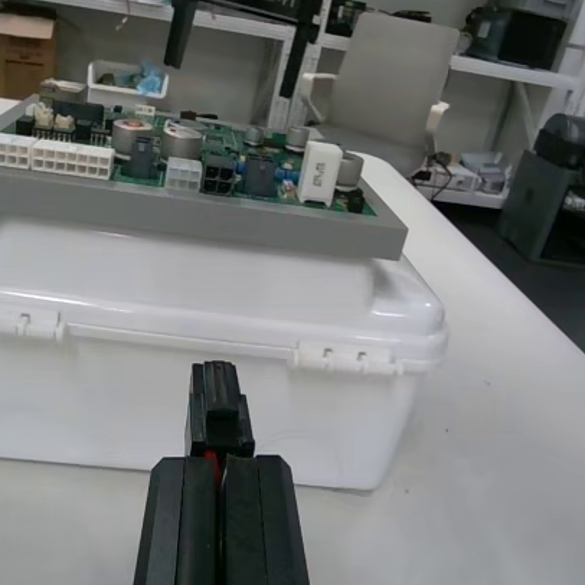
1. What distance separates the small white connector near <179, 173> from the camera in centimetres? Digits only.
23.1
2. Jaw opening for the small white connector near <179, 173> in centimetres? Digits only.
1.4
